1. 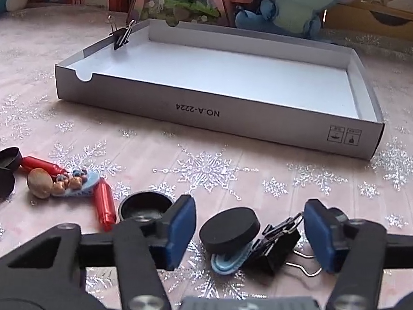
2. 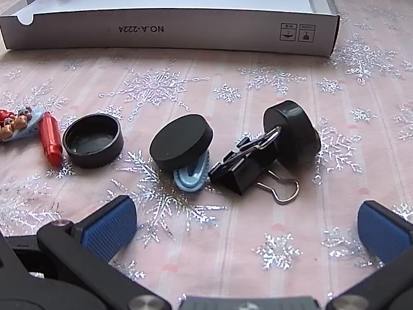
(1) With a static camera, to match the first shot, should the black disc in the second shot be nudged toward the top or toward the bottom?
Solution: Toward the bottom
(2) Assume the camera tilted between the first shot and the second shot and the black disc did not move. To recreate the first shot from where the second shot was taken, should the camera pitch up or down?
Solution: Up
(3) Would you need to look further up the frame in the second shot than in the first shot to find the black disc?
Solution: Yes
